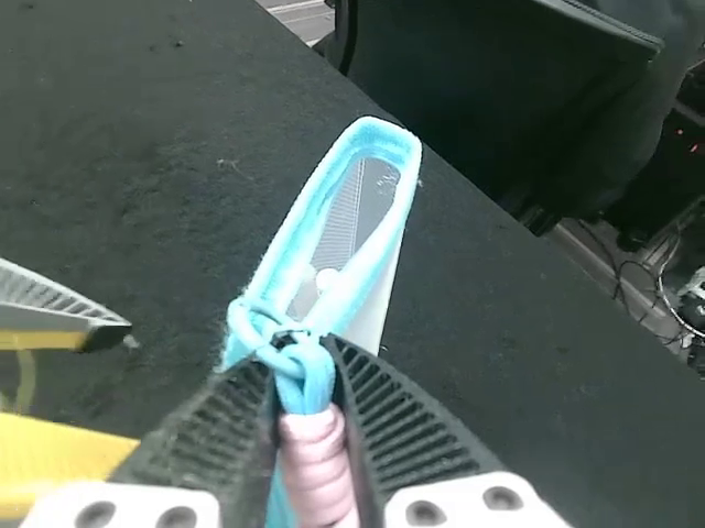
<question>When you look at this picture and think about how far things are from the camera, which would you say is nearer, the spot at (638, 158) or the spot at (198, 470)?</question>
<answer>the spot at (198, 470)</answer>
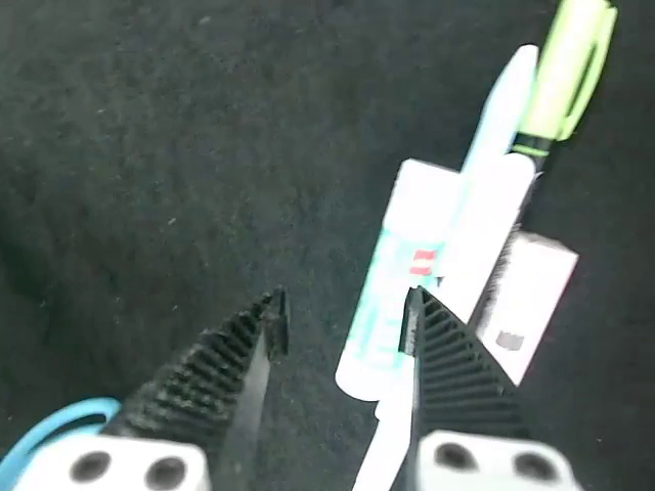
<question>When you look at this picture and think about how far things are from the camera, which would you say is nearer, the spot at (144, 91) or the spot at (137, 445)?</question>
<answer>the spot at (137, 445)</answer>
